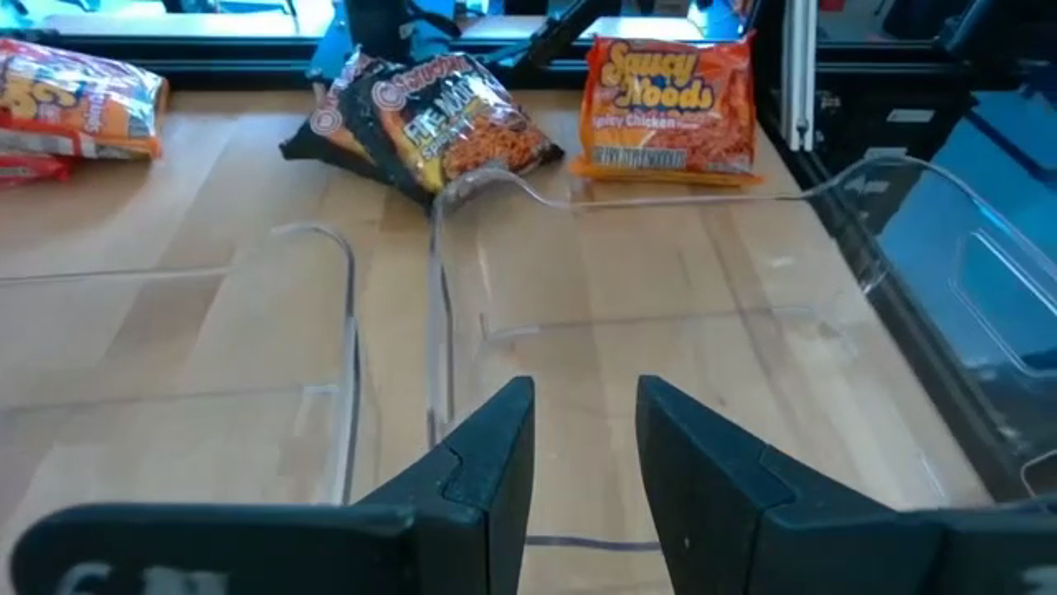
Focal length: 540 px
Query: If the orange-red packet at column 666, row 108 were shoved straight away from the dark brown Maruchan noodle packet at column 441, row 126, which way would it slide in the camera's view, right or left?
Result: right
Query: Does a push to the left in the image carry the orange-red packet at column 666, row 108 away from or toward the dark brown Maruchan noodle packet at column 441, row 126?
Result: toward
